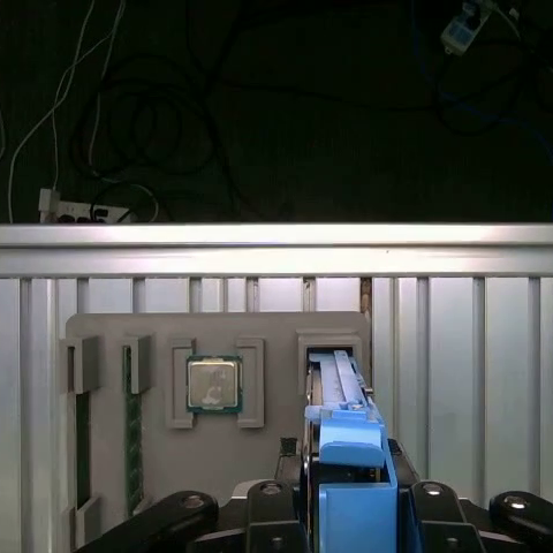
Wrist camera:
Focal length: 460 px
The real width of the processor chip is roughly 3.5 cm.
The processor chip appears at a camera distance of 29.9 cm.
